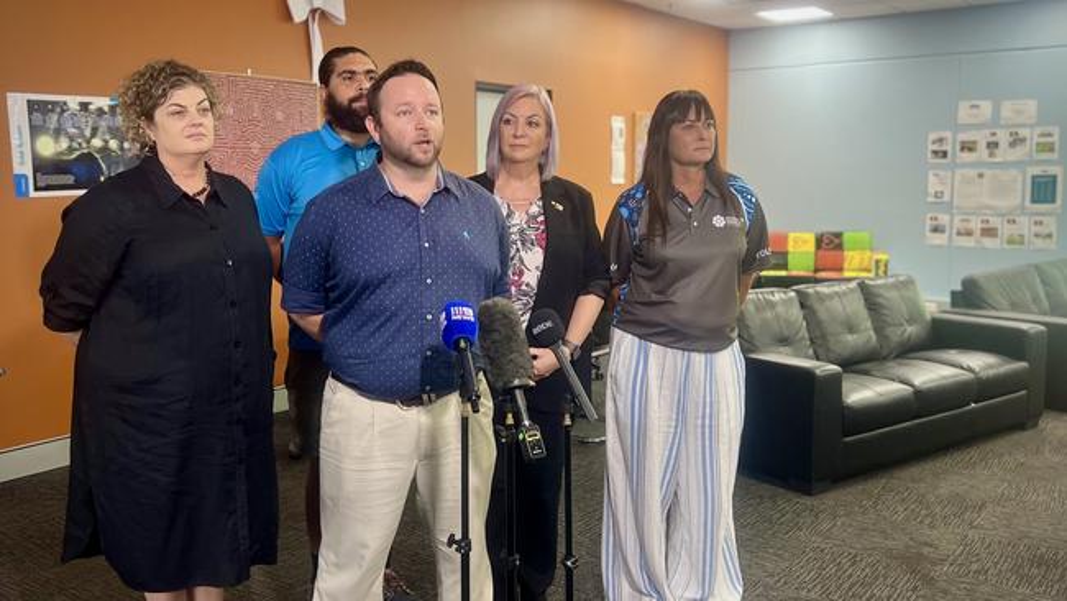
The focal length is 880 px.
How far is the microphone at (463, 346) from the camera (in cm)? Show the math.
Opposite edges: (471, 305), (472, 412)
Actual span across the view ≈ 20.2 cm
Span in the image = √((472 − 471)² + (412 − 305)²) = 107 px
Depth = focal length × actual span / span in the image = 880 × 20.2 / 107 = 166.1 cm
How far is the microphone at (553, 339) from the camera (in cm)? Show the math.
Opposite edges: (546, 308), (590, 421)
Actual span across the view ≈ 25.7 cm
Span in the image = √((590 − 546)² + (421 − 308)²) = 121 px
Depth = focal length × actual span / span in the image = 880 × 25.7 / 121 = 186.9 cm
